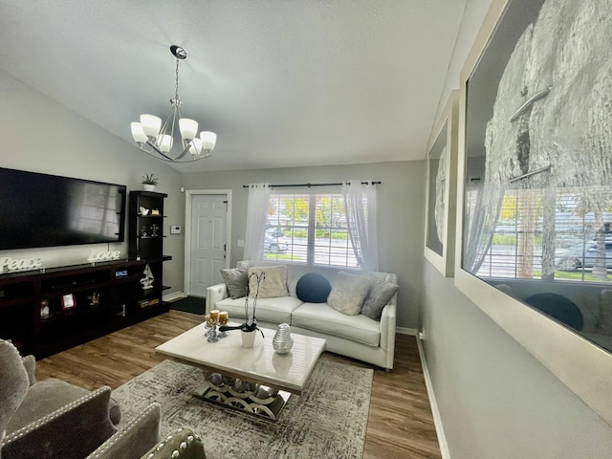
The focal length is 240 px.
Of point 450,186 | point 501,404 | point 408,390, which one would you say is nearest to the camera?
point 501,404

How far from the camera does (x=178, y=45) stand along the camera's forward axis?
1797 mm

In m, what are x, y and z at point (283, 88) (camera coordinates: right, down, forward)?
(-0.20, -1.25, 2.11)

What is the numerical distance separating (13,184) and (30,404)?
7.64ft

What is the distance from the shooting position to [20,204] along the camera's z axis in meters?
2.43

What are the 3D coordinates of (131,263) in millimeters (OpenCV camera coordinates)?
(-2390, 465, 3264)

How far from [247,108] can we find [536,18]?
7.77ft

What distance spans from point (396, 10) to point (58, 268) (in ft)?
13.0

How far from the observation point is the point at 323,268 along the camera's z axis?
3.52 metres

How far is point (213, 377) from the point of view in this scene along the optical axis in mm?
2033

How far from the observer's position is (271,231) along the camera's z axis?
12.7 feet

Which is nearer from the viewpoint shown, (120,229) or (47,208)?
(47,208)

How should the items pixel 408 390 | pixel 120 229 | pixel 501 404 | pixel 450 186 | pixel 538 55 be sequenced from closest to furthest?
pixel 538 55, pixel 501 404, pixel 450 186, pixel 408 390, pixel 120 229

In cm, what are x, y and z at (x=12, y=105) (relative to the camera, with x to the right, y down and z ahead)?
(-301, -127, 245)

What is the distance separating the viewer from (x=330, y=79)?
1.94 metres

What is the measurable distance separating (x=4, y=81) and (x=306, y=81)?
3066 mm

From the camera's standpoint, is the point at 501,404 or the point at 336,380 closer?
the point at 501,404

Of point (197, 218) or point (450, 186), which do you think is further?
point (197, 218)

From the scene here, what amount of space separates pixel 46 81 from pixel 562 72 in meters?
3.96

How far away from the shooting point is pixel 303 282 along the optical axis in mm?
3135

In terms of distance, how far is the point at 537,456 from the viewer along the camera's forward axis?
23.2 inches

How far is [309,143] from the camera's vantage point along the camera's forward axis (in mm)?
2990

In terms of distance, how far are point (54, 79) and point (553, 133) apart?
3.86 m
